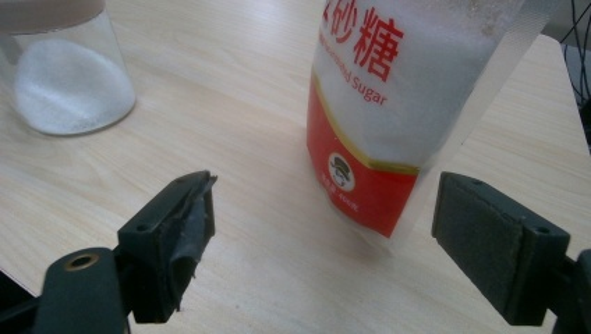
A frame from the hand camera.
Prompt: Estimate the real-world distance between the spot at pixel column 395, row 16 and the spot at pixel column 549, row 43. Roughly is fine. Spell it out.
Response: Forty-six centimetres

Prompt: Compare the depth of the spot at pixel column 395, row 16 and the spot at pixel column 488, row 138. Which is farther?
Response: The spot at pixel column 488, row 138

Prompt: Camera distance of the spot at pixel column 198, row 141? Roughly is fine. Spell it out.
Response: Twenty-three centimetres

Prompt: Going by depth from the camera, is the spot at pixel column 149, row 91 the nearer one relative to the spot at pixel column 471, row 71?
Response: No

